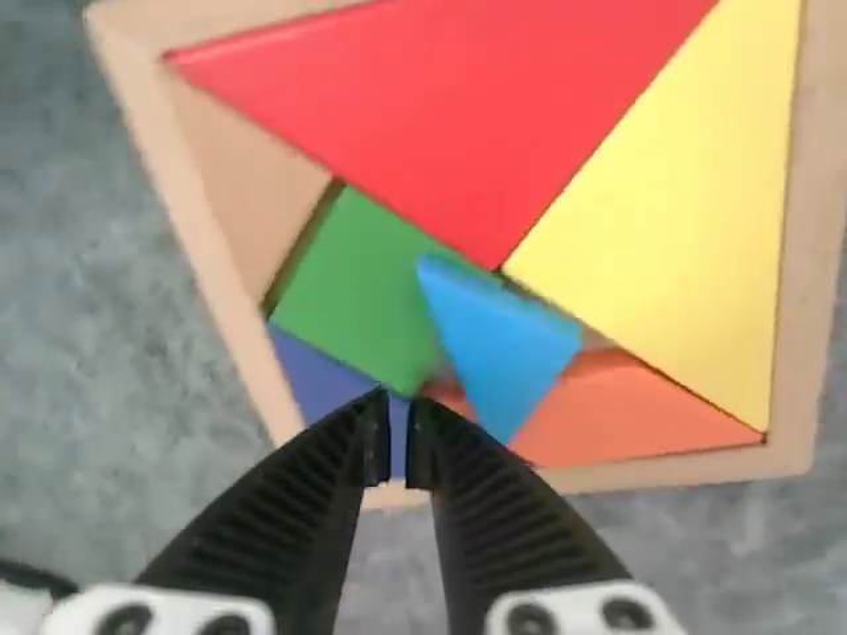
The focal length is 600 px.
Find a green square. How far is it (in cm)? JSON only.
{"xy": [351, 298], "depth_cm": 12.4}
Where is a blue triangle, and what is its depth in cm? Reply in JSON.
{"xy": [496, 349], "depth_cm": 12.2}
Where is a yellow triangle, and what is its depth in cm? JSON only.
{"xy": [675, 253], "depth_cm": 11.3}
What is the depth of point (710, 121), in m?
0.100
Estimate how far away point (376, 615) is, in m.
0.200
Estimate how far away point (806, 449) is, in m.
0.138
